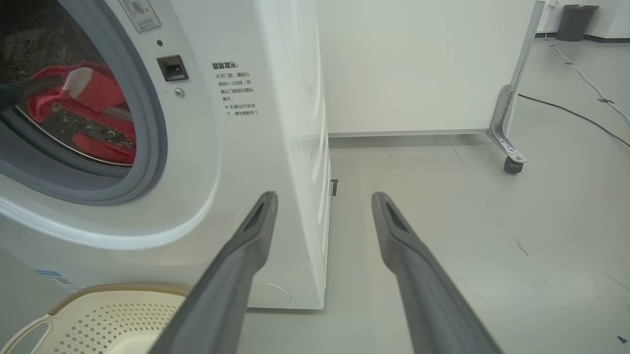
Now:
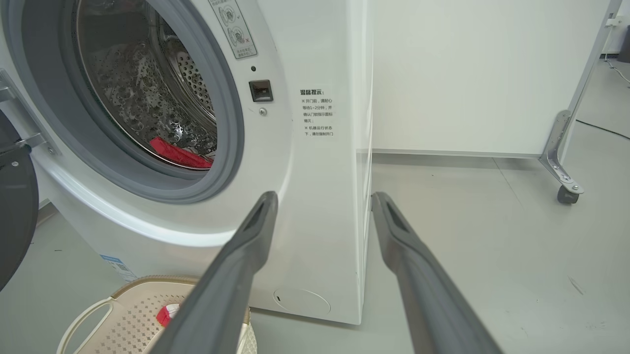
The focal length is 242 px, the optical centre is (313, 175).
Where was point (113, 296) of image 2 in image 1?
[51, 313]
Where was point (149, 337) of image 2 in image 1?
[102, 351]
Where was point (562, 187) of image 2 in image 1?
[508, 158]
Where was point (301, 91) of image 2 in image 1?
[213, 65]
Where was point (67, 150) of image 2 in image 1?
out of view
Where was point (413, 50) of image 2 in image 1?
[362, 30]
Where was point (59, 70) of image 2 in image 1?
out of view
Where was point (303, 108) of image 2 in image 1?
[219, 85]
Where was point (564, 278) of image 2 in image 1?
[512, 242]
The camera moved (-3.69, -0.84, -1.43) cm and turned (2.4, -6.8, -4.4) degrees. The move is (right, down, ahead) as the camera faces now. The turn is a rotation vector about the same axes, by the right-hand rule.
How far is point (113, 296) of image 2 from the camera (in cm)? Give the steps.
Same point in image 1: (51, 313)
Lens distortion: too large to triangulate
Estimated depth ~ 41.7 cm
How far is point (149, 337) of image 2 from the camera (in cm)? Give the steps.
Same point in image 1: (102, 351)
Lens distortion: too large to triangulate
Estimated depth ~ 47.2 cm
